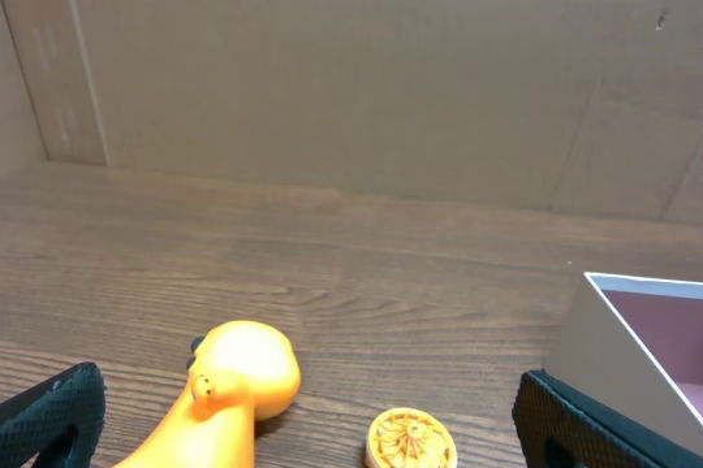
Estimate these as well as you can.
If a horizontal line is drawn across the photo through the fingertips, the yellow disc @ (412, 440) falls below it.
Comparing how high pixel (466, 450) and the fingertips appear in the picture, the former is lower.
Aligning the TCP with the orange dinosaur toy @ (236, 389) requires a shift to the left.
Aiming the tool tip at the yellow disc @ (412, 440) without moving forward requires 2.3 in to the right and 5.6 in down.
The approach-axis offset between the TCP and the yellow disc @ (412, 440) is 3.8 in.
